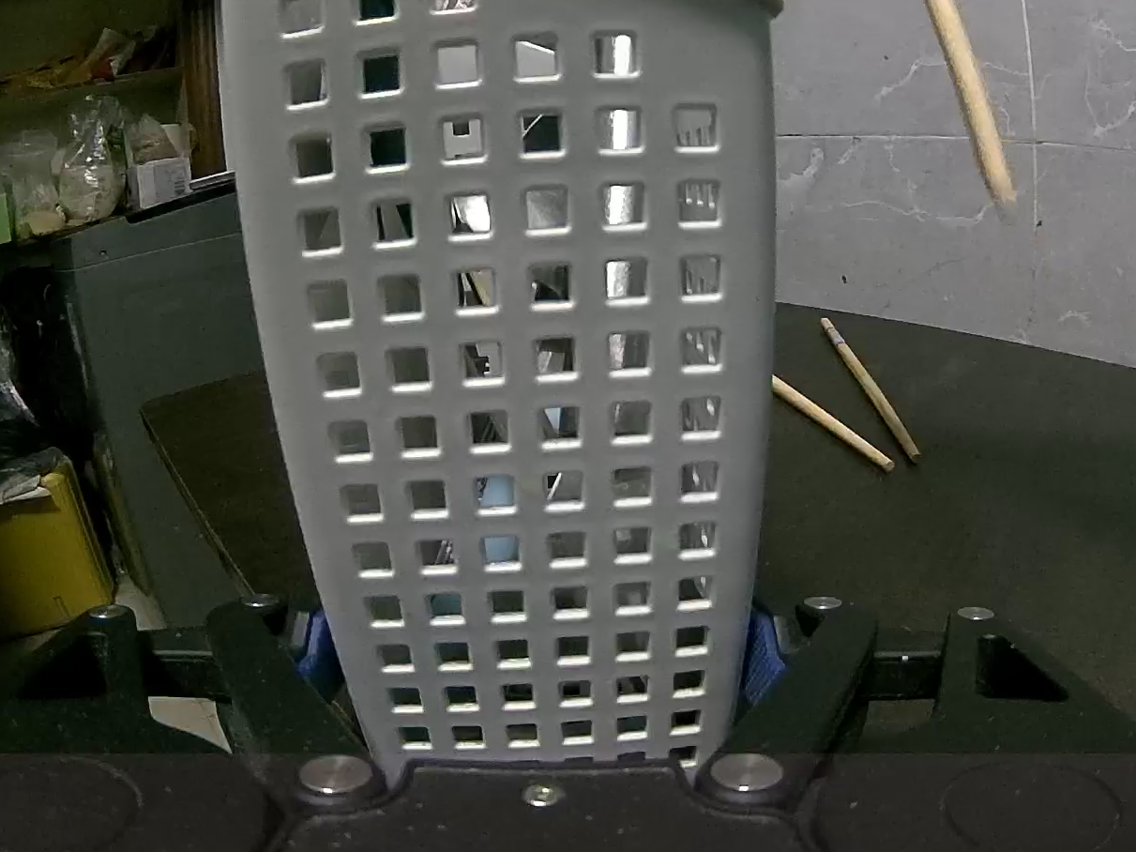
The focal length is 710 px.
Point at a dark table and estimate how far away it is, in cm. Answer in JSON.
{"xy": [1052, 507], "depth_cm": 21.3}
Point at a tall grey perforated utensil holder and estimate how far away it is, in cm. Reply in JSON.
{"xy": [517, 281], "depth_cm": 8.4}
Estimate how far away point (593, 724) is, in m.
0.11
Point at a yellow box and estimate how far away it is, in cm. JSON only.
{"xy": [20, 563], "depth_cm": 119.1}
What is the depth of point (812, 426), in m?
0.30
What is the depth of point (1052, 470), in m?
0.24
